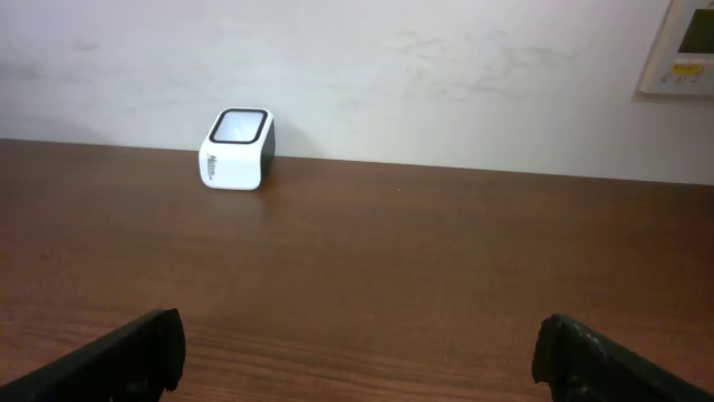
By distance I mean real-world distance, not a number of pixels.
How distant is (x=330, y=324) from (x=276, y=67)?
0.428 meters

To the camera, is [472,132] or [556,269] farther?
[472,132]

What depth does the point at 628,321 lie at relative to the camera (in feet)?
1.071

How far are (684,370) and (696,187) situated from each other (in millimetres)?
448

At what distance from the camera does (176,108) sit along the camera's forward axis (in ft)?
2.075

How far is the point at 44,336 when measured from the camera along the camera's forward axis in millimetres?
298

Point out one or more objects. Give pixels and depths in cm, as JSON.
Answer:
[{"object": "white painted wall", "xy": [446, 67], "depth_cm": 54.8}]

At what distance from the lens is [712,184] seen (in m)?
0.585

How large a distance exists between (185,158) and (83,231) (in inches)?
9.24

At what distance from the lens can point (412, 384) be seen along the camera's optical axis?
267 millimetres

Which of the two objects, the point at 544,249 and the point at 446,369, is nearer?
the point at 446,369

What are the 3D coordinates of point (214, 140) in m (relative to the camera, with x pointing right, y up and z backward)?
(-0.202, 0.086, -0.525)

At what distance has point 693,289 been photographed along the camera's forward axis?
1.199 feet

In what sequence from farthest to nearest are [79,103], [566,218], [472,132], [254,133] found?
[79,103] > [472,132] > [254,133] > [566,218]

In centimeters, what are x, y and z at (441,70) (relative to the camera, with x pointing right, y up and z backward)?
(13.4, 19.6, -55.2)

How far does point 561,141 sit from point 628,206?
0.135 metres

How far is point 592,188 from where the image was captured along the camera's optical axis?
0.567 m

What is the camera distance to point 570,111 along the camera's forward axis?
557 millimetres
